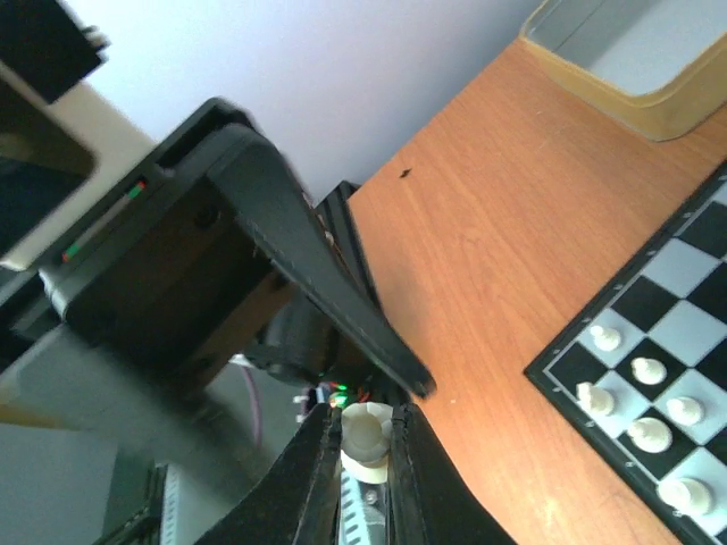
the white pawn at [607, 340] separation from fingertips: 0.262 m
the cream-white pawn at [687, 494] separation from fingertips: 0.244 m
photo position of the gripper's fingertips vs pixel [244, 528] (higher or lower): higher
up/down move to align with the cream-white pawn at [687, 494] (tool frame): down: 0.146 m
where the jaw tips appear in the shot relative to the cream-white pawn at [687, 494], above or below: above
